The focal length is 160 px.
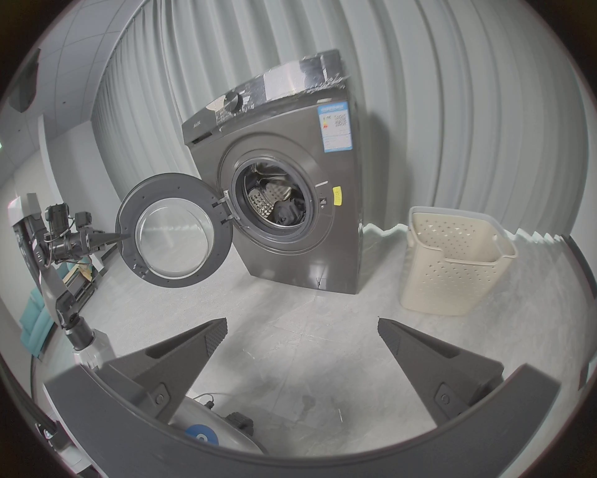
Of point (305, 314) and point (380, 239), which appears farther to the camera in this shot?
point (380, 239)

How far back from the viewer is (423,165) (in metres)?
0.707

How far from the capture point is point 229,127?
1.336 ft

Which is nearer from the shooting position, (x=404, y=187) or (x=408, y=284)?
(x=408, y=284)

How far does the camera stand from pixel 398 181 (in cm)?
81.0

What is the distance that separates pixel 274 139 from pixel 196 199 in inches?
13.90

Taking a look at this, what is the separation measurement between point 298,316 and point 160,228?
25.97 inches

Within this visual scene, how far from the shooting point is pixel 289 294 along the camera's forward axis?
79.3 cm

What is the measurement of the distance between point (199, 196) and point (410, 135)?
104.0cm

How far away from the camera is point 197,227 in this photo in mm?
561

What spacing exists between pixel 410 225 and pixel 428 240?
220 mm

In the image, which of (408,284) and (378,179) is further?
(378,179)

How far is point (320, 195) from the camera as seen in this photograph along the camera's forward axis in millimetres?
465

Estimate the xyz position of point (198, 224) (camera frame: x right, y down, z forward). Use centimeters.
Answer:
(-38.0, -5.3, 55.9)

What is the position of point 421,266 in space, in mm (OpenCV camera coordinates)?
(383, 88, 426)

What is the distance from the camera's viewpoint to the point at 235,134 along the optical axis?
41.8 centimetres

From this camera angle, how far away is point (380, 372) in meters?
0.416
